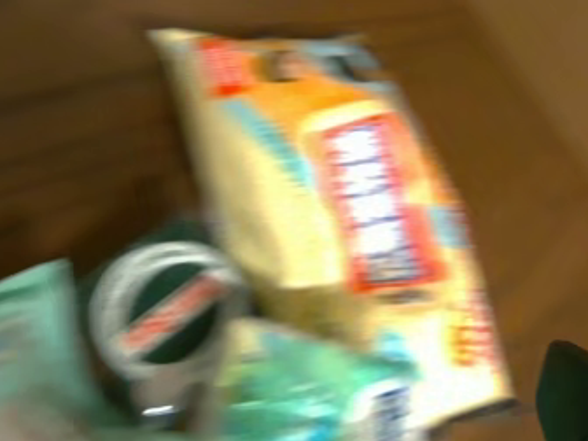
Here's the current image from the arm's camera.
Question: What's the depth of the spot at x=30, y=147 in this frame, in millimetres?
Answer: around 242 mm

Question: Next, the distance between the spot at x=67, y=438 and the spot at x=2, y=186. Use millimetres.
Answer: around 111 mm

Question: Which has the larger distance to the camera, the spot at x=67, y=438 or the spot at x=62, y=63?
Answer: the spot at x=62, y=63

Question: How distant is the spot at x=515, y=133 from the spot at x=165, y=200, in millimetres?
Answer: around 252 mm

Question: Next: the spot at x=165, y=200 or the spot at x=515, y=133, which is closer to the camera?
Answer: the spot at x=165, y=200

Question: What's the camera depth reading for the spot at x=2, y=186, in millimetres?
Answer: around 231 mm

